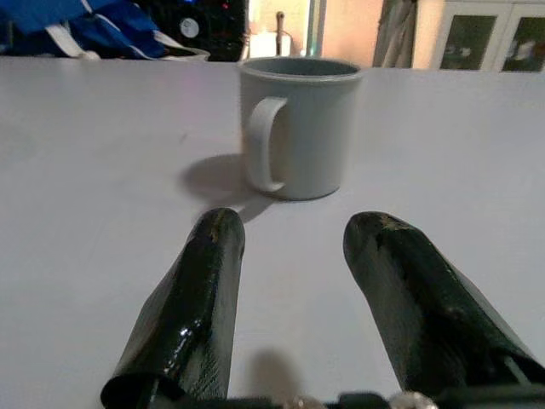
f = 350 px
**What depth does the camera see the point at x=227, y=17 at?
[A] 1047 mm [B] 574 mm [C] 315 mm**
A

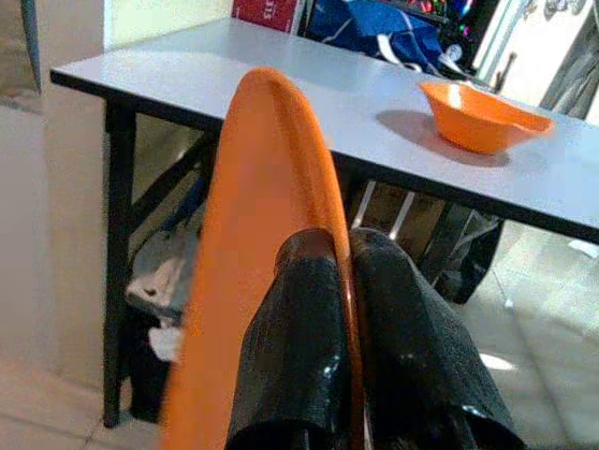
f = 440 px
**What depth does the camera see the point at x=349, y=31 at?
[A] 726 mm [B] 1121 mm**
B

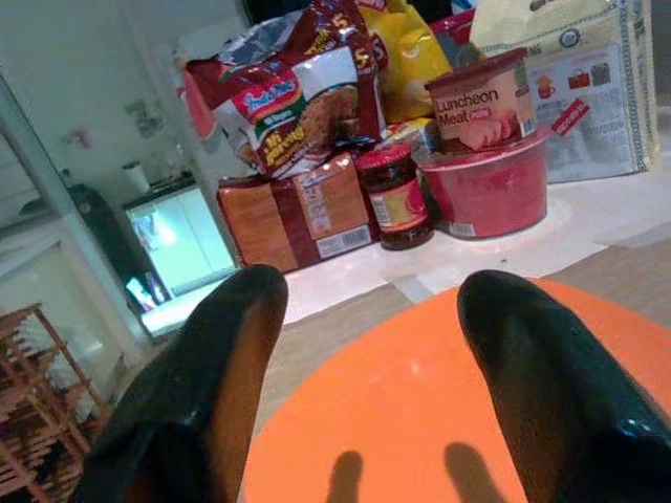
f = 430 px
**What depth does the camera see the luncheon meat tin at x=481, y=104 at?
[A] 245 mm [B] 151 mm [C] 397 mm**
C

